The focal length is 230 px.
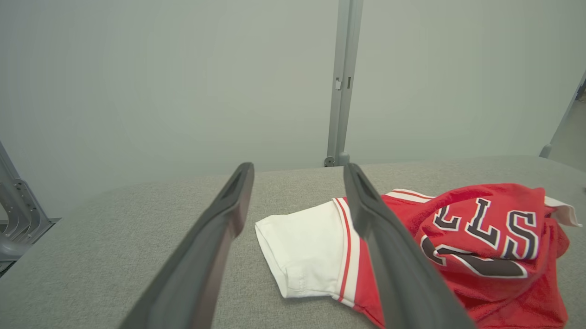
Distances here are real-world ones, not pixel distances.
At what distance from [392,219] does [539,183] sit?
0.547 meters

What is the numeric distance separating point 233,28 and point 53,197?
769 mm

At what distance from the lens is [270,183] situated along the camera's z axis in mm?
403

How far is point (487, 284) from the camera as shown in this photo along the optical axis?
17.9 centimetres

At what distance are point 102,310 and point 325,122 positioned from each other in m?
0.647

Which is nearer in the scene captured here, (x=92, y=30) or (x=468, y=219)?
(x=468, y=219)

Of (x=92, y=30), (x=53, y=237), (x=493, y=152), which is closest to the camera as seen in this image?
(x=53, y=237)

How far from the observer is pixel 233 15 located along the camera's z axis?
1.782 feet

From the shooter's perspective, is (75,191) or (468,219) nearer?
(468,219)

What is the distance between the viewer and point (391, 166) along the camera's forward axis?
18.56 inches

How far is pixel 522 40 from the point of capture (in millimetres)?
694

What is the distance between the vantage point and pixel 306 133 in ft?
2.382

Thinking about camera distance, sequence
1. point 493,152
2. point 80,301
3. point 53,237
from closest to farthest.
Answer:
point 80,301 < point 53,237 < point 493,152

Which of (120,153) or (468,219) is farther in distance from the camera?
(120,153)

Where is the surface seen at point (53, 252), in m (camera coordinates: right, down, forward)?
(-0.308, 0.114, 0.274)

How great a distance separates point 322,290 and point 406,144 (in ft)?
2.438

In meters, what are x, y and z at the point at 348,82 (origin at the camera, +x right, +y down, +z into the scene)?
(0.171, -0.251, 0.682)

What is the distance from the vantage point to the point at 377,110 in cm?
73.9

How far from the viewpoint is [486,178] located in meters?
0.421

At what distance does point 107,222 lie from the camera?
319mm

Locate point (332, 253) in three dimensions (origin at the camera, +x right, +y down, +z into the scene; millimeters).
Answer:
(44, 101, 257)

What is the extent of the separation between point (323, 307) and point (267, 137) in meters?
0.554

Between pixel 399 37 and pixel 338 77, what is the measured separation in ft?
0.689
